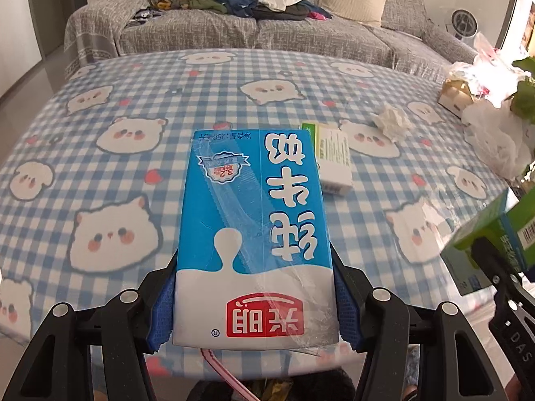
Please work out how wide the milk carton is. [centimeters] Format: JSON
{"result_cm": 6.3}

